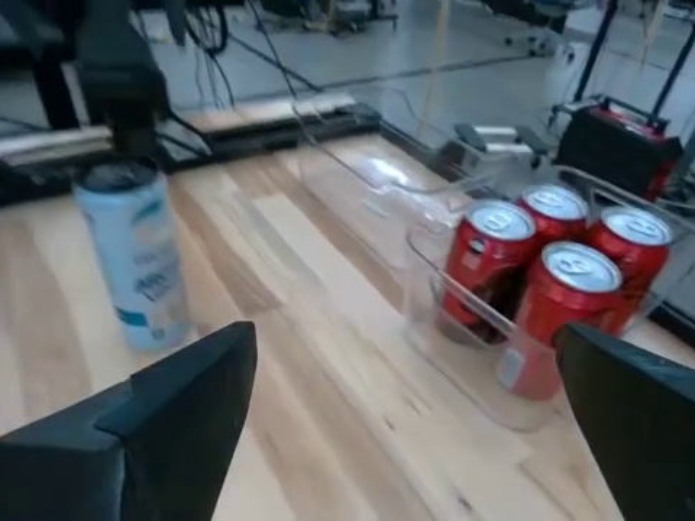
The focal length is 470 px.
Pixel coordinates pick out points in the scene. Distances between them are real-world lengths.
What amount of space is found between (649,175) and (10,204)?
2.462 meters

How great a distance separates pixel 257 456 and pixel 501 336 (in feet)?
0.729

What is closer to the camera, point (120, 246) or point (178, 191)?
point (120, 246)

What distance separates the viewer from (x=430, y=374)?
403mm

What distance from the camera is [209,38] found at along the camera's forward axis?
1469mm

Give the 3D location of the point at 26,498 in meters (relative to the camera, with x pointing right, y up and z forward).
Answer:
(-0.030, -0.023, 0.045)

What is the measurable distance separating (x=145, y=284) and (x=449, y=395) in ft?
0.839

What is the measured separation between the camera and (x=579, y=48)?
438.3 cm

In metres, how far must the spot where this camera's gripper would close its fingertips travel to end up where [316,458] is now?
0.263

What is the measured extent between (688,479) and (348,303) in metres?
0.403

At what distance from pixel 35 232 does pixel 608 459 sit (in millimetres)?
585

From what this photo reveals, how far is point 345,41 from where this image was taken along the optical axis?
4.453 metres

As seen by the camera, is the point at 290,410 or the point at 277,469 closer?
the point at 277,469

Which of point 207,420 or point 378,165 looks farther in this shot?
point 378,165

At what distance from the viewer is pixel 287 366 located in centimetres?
40.0

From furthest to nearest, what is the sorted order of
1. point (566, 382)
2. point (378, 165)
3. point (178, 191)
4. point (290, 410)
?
point (378, 165) → point (178, 191) → point (290, 410) → point (566, 382)

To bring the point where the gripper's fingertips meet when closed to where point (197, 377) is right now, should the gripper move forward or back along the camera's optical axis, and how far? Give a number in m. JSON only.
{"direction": "back", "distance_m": 0.031}

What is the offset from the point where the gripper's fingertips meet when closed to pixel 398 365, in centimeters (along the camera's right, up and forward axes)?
(3.1, -7.3, 30.0)

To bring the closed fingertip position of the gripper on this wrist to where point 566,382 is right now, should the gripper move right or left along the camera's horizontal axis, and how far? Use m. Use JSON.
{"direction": "right", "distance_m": 0.033}

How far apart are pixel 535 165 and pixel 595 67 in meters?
1.608

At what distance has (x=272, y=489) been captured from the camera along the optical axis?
318 mm

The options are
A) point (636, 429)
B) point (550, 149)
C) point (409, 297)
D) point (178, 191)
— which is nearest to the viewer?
point (636, 429)

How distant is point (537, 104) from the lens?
341.8cm

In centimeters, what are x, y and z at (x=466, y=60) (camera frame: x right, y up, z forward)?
(109.7, 183.2, 424.8)

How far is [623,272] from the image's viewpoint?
369 mm

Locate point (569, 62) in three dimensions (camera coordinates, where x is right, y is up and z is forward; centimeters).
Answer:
(209.8, 186.2, 432.7)

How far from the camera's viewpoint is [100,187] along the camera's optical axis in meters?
0.315
